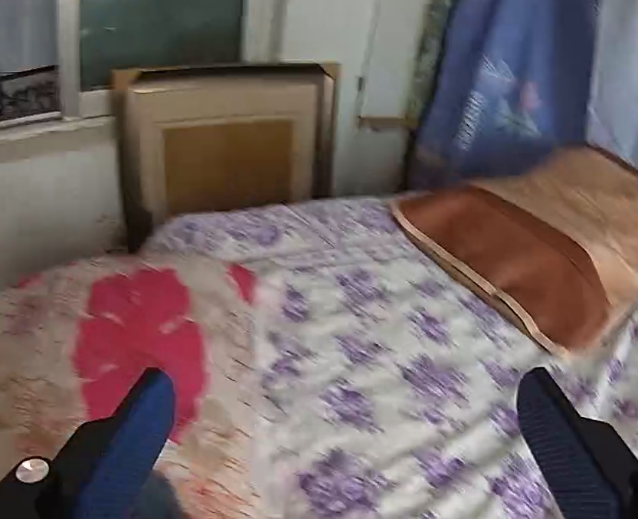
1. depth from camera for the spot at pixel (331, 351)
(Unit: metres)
Looking through the camera, the spot at pixel (331, 351) is about 0.482 metres away.
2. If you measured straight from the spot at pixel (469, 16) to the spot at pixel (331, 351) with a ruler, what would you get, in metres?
From the spot at pixel (469, 16) to the spot at pixel (331, 351) it is 1.230 metres.
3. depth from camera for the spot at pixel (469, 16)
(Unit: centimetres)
Looking through the camera, the spot at pixel (469, 16) is about 126.3 centimetres away.
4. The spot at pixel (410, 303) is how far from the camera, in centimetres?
The depth of the spot at pixel (410, 303) is 57.2 centimetres.
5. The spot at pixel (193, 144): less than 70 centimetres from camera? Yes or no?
No
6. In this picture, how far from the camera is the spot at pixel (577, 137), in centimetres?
The spot at pixel (577, 137) is at a depth of 101.6 centimetres.
